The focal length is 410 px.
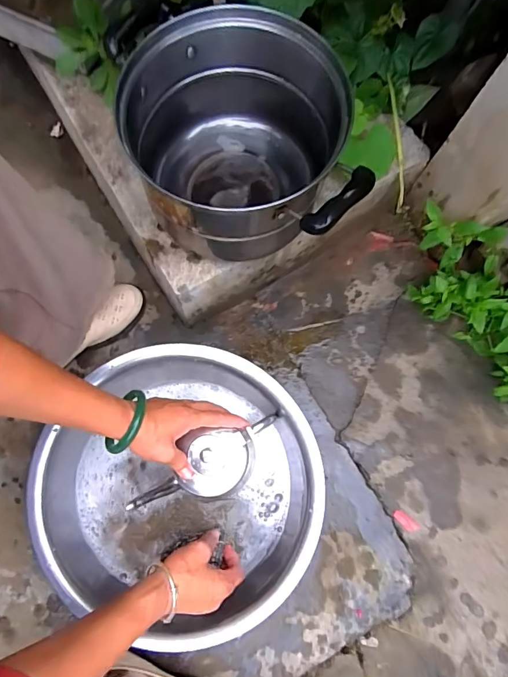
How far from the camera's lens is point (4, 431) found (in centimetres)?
63.6

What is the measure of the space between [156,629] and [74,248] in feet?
1.605

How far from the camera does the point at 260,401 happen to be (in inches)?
23.38

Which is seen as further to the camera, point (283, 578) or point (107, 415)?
point (283, 578)

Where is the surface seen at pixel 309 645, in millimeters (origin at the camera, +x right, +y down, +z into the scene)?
(81, 454, 560)

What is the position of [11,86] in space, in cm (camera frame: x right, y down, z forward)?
(-46.7, -47.0, 83.8)

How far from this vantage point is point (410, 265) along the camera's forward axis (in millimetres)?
742

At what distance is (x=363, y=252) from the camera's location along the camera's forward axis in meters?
0.745

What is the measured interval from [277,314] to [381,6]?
0.454 meters

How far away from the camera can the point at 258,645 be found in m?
0.560

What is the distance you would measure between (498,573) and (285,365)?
1.475 feet

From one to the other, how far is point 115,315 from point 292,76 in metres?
0.400

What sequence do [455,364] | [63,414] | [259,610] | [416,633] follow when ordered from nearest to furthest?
[63,414] → [259,610] → [416,633] → [455,364]

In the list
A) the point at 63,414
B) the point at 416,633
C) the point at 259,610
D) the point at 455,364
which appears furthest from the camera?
the point at 455,364

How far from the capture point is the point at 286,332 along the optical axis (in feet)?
2.311

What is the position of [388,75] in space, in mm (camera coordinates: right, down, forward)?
(190, -370, 664)

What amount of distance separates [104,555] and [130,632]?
0.223 metres

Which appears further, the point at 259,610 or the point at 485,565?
the point at 485,565

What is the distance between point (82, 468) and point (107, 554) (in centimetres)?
13.1

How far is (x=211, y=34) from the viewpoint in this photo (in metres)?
0.538

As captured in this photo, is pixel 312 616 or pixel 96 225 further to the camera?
pixel 96 225

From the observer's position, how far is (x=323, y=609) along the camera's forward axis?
574 millimetres

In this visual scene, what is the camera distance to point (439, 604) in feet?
1.927
